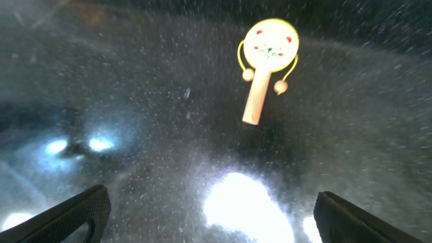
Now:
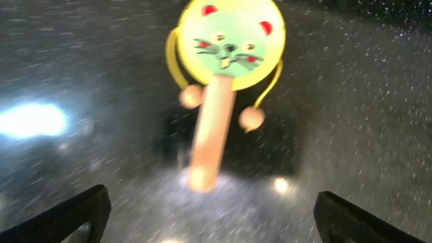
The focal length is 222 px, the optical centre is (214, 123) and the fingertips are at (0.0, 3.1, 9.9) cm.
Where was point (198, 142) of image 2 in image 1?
[250, 95]
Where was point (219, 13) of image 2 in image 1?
[264, 33]
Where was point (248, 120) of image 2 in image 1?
[278, 87]
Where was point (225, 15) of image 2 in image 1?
[267, 33]
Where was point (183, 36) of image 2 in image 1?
[246, 43]
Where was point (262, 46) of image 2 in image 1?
[286, 47]
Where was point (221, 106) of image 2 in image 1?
[262, 81]
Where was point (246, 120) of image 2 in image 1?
[278, 87]
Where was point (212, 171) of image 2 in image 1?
[256, 113]
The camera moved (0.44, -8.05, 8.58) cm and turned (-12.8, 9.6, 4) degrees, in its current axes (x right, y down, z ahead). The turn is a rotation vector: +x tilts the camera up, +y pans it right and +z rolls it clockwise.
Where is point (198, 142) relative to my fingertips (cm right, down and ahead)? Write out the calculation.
In image 1: (250, 95)
Lens distortion: small
Without the rotation = (250, 95) rotated by (12.8, -9.6, -4) degrees = (209, 42)
Shift in y = 42 - 142 = -100 px
Pixels from centre = 42 - 123 = -81 px
Depth = (focal length × move down - pixels from centre × move ahead) / shift = (222 × (-8.05) - (-81) × 8.58) / (-100) = (-1787.1 - (-694.98)) / (-100) = -1092.12 / (-100) = 10.9 cm
Right of the camera = (x - centre x) × depth / focal length = (198 - 214) × 10.9 / 222 = -0.8 cm
Down from the camera = (y - centre y) × depth / focal length = (142 - 123) × 10.9 / 222 = 0.9 cm
Offset = (right, down, depth) - fingertips = (-0.8, 0.9, 10.9) - (0.0, 3.1, 9.9) = (-0.8, -2.2, 1.0) cm
Between the fingers? no
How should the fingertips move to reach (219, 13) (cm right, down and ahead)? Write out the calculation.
In image 1: (264, 33)
Lens distortion: small
Without the rotation = (264, 33) rotated by (12.8, -9.6, -4) degrees = (221, -31)
Shift in y = -31 - 13 = -44 px
Pixels from centre = -31 - 123 = -154 px
Depth = (focal length × move down - pixels from centre × move ahead) / shift = (222 × (-8.05) - (-154) × 8.58) / (-44) = (-1787.1 - (-1321.32)) / (-44) = -465.78 / (-44) = 10.6 cm
Right of the camera = (x - centre x) × depth / focal length = (219 - 214) × 10.6 / 222 = 0.2 cm
Down from the camera = (y - centre y) × depth / focal length = (13 - 123) × 10.6 / 222 = -5.3 cm
Offset = (right, down, depth) - fingertips = (0.2, -5.3, 10.6) - (0.0, 3.1, 9.9) = (0.2, -8.4, 0.7) cm
Between the fingers? no
